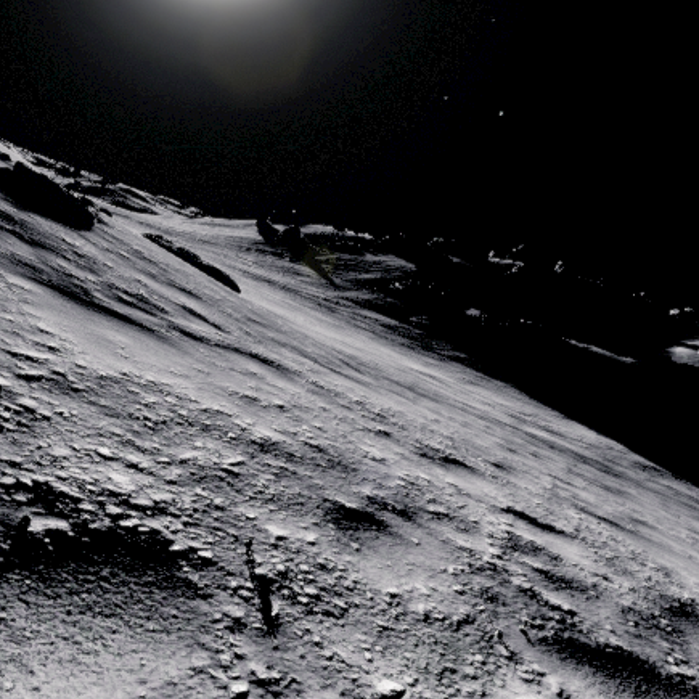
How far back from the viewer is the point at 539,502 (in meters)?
5.24

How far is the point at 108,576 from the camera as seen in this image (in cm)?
138

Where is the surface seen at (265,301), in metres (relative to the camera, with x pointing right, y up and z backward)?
(-3.13, 1.79, -19.23)

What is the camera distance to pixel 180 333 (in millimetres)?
4685

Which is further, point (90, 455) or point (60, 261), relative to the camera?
point (60, 261)

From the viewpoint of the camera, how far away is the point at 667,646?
2.82 meters

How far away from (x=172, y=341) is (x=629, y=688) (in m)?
3.66

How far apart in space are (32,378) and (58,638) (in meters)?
1.46

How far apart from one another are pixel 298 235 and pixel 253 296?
138 feet

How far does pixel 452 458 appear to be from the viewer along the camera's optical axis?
5.25 meters

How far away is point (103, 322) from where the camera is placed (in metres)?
3.76

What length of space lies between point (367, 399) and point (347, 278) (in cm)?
3990

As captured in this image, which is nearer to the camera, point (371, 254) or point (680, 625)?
point (680, 625)

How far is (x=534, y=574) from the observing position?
9.76 ft

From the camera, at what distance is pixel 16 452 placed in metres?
1.71

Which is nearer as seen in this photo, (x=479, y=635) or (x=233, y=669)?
(x=233, y=669)

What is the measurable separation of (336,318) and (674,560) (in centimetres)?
2330

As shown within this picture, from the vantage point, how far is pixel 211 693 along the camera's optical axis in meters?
1.19

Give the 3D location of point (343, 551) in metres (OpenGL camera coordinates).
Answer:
(-0.03, -0.85, -2.15)

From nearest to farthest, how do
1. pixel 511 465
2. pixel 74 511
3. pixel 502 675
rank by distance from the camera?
pixel 74 511
pixel 502 675
pixel 511 465

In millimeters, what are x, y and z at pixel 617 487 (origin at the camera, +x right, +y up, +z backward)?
(5862, -3026, -11247)

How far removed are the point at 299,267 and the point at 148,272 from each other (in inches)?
1553

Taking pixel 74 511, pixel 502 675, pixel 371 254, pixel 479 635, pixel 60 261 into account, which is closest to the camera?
pixel 74 511
